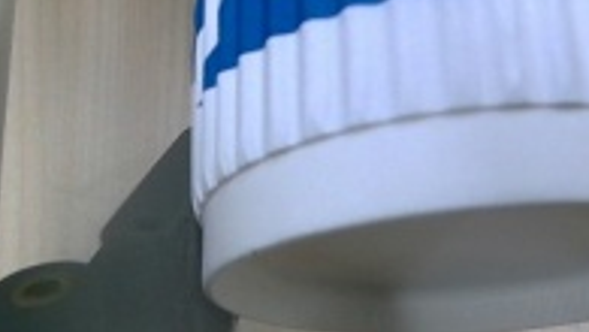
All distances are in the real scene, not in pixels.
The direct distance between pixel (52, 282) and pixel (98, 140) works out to 14 centimeters.
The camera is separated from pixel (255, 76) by 6 centimeters.
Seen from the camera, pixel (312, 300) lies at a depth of 8 centimeters.
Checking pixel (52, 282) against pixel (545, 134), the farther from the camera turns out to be pixel (52, 282).
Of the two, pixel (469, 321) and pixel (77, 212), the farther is pixel (77, 212).
